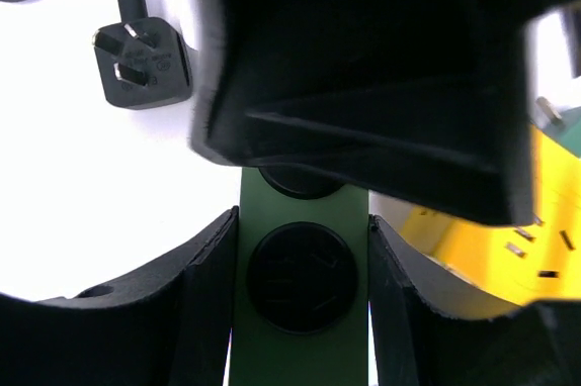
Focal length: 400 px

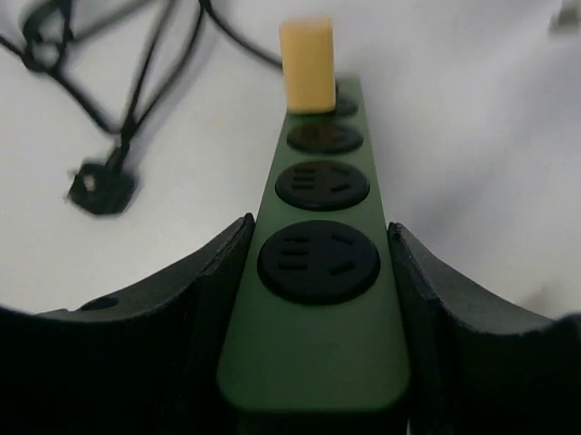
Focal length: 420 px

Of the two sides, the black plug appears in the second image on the left.
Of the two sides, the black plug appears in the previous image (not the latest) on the left.
